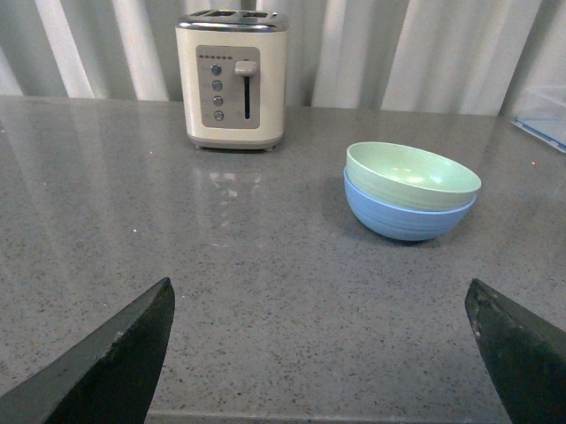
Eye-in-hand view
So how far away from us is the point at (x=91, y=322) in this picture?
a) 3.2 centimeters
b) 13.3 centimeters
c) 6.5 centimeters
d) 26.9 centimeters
d) 26.9 centimeters
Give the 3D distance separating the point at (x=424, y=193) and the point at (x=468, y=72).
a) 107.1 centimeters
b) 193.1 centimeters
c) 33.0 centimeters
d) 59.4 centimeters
d) 59.4 centimeters
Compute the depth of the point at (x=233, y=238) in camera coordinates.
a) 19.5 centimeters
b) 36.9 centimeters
b) 36.9 centimeters
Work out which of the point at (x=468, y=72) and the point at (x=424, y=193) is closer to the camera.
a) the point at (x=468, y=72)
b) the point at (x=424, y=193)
b) the point at (x=424, y=193)
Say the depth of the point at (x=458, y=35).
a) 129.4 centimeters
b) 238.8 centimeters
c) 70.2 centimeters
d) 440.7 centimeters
c) 70.2 centimeters
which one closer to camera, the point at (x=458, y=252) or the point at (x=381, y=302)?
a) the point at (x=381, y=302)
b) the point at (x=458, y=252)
a) the point at (x=381, y=302)
